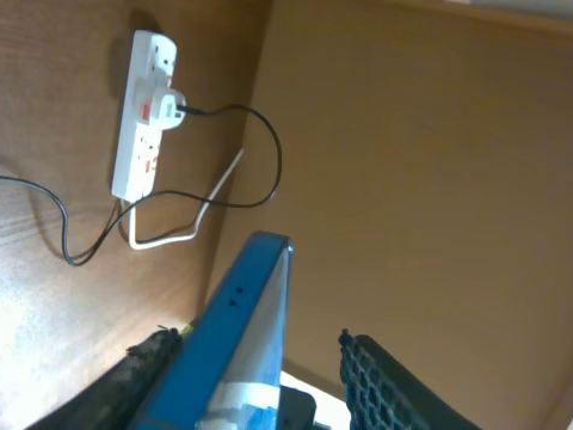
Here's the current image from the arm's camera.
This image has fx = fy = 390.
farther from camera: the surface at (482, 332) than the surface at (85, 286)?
Yes

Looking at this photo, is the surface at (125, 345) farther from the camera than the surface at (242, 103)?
No

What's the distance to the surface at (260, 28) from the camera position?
76.7 cm, roughly.

